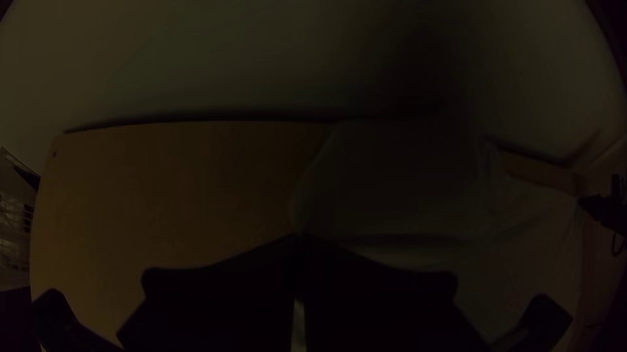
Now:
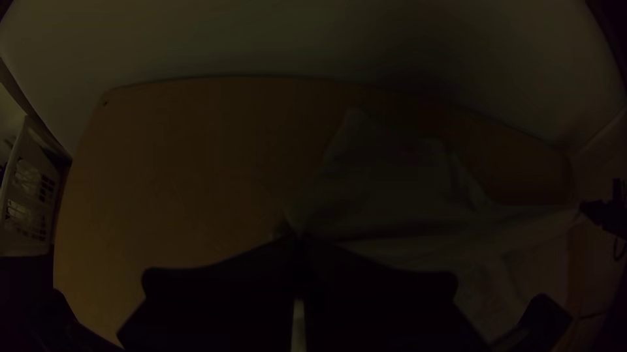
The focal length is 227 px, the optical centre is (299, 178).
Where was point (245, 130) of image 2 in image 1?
[207, 219]
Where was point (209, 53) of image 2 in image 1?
[155, 85]
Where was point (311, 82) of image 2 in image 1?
[310, 124]
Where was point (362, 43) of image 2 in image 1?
[390, 61]
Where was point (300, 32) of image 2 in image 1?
[288, 44]
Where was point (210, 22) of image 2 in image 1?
[144, 41]
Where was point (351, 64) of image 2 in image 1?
[370, 93]
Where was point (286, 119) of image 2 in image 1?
[269, 199]
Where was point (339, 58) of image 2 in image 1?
[353, 84]
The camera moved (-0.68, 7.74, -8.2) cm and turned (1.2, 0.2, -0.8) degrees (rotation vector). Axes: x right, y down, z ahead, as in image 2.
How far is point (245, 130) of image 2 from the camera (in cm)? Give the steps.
In image 1: (207, 219)
Lens distortion: too large to triangulate
Depth by eye ≈ 21.9 cm
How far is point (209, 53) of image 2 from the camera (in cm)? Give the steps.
In image 1: (155, 85)
Lens distortion: too large to triangulate
Depth by eye ≈ 22.7 cm
